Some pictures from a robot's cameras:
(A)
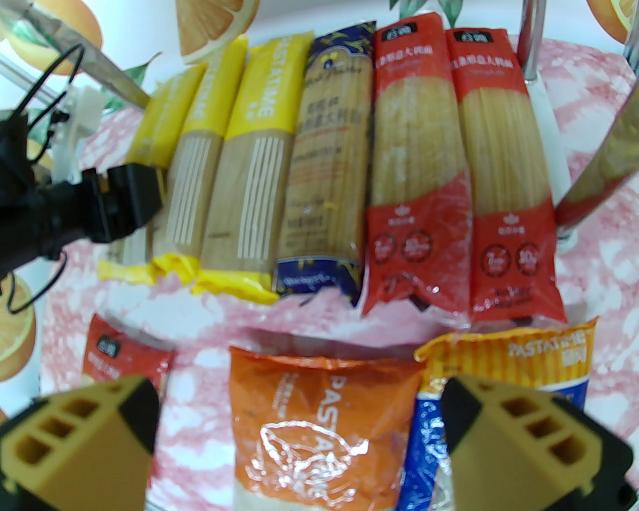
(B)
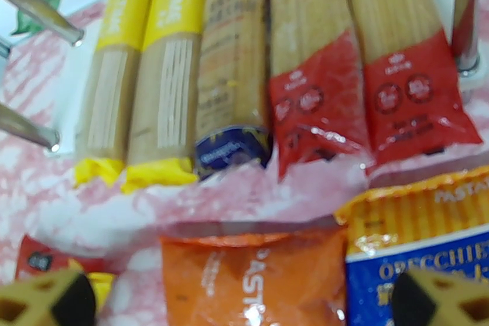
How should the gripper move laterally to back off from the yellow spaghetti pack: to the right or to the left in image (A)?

Left

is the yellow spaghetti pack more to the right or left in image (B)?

Left

